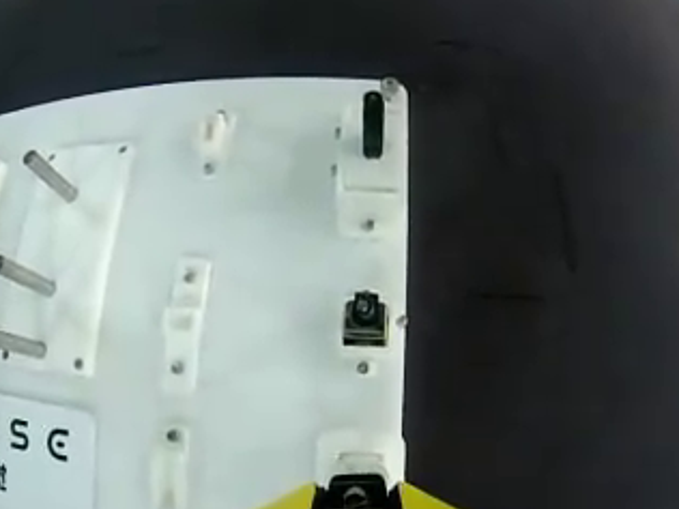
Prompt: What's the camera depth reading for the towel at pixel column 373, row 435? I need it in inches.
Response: I can't see the towel here.

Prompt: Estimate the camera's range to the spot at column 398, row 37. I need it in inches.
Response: Roughly 10.1 inches.

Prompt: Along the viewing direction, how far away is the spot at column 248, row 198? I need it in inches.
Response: Roughly 8.3 inches.

